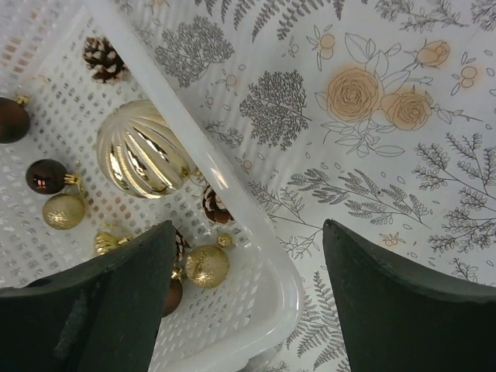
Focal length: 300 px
Which is nearer the left edge of the frame, the dark glossy ball at [14, 118] or the dark brown ball at [174, 296]?
Answer:
The dark glossy ball.
Making a two-panel strip of the dark brown ball at [174, 296] and the dark glossy ball at [14, 118] arranged as they are in the photo, which panel goes on the left, the dark glossy ball at [14, 118] or the dark brown ball at [174, 296]?
Answer:
The dark glossy ball.
Reading the photo as a north-up map, which of the dark glossy ball at [14, 118] or the dark brown ball at [174, 296] would you reach first when walking in from its southern edge?
Answer:
The dark brown ball.
